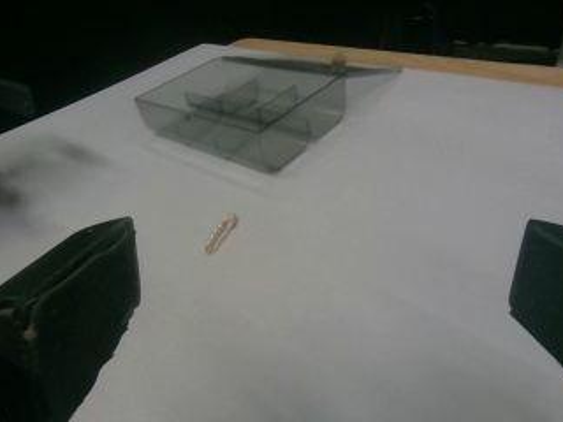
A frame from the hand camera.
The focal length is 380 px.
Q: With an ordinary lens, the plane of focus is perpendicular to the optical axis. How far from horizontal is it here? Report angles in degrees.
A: 50
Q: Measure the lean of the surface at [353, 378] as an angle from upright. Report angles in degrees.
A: 90
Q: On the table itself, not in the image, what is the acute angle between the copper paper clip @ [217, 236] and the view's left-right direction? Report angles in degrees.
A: 69
